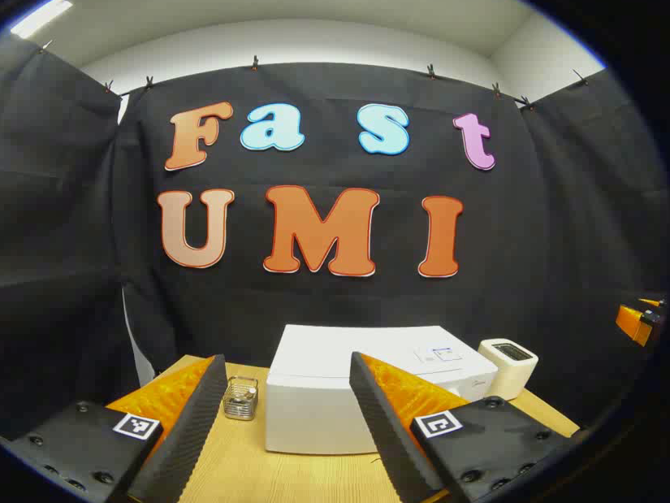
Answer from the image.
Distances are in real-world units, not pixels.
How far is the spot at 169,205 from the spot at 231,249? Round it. 31 cm
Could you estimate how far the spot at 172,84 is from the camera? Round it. 79 cm
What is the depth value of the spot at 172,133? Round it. 79 cm
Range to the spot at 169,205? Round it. 78 cm
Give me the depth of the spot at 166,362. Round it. 89 cm
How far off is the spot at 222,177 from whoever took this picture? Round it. 79 cm
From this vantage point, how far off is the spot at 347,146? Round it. 82 cm
